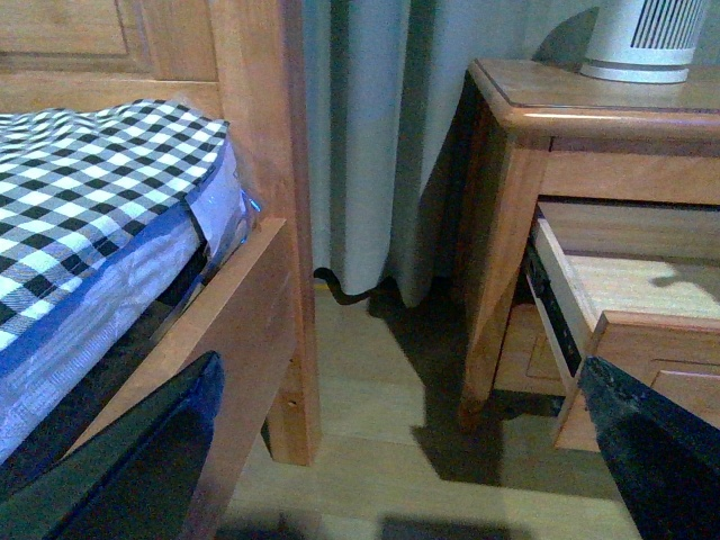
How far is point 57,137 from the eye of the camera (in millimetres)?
305

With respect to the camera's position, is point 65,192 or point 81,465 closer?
point 81,465

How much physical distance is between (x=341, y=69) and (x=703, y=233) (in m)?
0.554

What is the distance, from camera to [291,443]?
2.024 ft

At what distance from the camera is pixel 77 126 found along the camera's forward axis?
32.4cm

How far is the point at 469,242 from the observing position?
2.637ft

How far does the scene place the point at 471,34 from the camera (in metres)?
0.678

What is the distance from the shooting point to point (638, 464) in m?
0.083

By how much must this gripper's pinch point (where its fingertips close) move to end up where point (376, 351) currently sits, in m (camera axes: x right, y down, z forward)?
(0.022, 0.120, 0.745)

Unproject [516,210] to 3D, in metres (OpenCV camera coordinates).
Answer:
(0.164, -0.068, 0.468)

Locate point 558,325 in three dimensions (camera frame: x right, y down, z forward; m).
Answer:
(0.170, 0.042, 0.382)

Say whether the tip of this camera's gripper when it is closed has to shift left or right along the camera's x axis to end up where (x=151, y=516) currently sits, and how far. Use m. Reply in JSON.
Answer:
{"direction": "left", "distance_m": 0.044}

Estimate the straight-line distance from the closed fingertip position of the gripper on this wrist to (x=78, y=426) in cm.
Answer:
19.4

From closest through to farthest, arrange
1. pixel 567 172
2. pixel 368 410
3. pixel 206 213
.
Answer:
pixel 206 213 → pixel 567 172 → pixel 368 410

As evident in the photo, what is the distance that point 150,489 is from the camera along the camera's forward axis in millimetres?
74

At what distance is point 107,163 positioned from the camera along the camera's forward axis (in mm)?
282

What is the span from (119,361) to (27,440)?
5.7cm

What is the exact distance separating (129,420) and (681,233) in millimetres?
549

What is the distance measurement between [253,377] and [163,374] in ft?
0.427

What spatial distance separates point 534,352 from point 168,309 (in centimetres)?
46.1

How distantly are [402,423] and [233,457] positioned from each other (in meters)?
0.427

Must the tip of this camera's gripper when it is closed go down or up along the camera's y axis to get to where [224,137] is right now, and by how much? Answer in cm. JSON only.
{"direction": "up", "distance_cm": 13.4}

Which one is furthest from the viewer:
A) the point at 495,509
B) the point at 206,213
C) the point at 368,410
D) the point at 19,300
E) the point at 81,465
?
the point at 368,410

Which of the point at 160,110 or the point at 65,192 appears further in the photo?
the point at 160,110

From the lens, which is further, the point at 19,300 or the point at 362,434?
the point at 362,434

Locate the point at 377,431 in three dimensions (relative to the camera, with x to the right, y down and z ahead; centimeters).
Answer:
(2.8, 24.1, 69.8)

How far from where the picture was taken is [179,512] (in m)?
0.084
